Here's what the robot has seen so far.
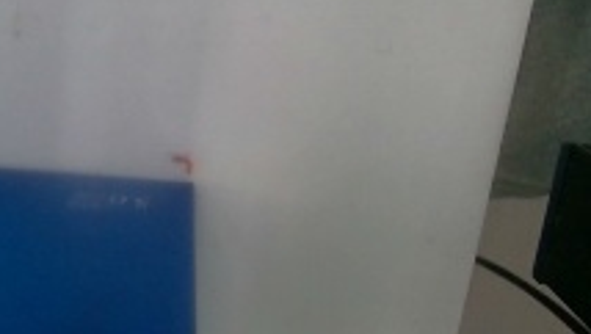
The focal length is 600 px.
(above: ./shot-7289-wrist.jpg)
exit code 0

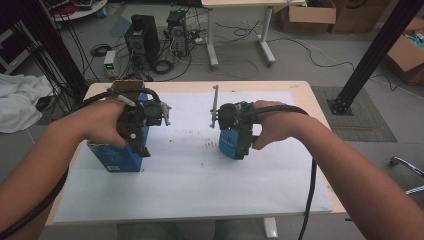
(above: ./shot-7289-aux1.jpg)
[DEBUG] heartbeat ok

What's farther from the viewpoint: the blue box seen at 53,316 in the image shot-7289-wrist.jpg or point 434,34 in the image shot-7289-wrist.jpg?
point 434,34 in the image shot-7289-wrist.jpg
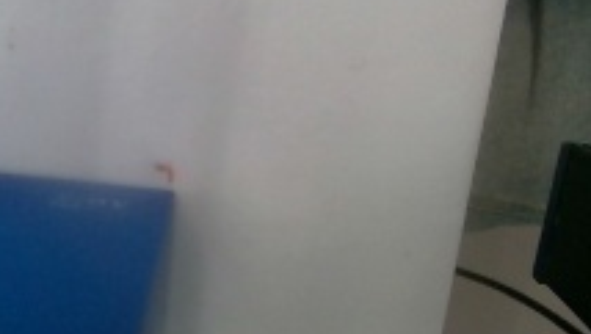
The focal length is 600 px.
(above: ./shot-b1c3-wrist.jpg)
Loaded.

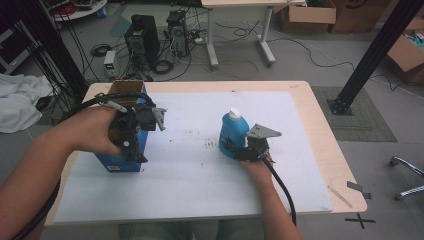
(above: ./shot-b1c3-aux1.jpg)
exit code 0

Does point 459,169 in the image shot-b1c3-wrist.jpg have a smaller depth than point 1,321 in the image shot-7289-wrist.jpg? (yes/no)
no
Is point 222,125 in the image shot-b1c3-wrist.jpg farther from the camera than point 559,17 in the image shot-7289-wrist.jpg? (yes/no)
no
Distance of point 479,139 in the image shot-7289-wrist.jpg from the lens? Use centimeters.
29.3 cm
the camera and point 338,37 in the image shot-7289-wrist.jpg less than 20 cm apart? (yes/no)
no
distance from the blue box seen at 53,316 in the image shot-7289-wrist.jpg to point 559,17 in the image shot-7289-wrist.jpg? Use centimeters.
34.4 cm
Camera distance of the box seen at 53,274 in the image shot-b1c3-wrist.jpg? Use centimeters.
19.2 cm
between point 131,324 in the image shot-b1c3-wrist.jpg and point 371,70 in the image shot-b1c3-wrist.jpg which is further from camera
point 371,70 in the image shot-b1c3-wrist.jpg
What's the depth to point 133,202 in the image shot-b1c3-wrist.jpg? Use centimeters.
26.5 cm
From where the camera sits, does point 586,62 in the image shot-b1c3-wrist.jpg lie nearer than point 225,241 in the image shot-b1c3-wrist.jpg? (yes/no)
no
